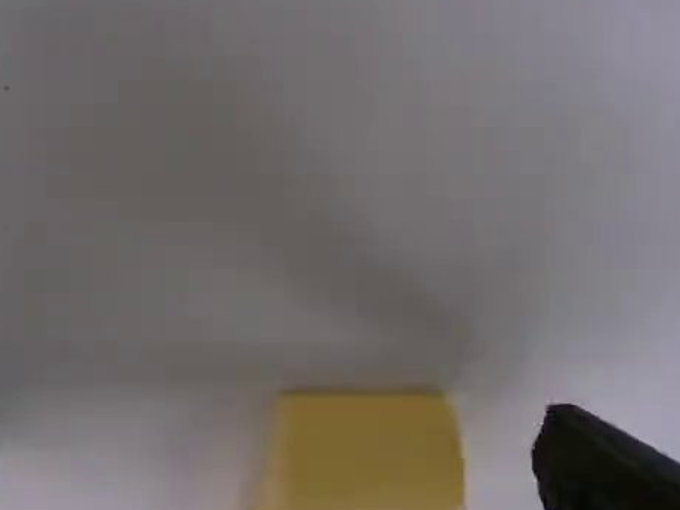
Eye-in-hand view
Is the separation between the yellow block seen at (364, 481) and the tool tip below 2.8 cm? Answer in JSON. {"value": true}
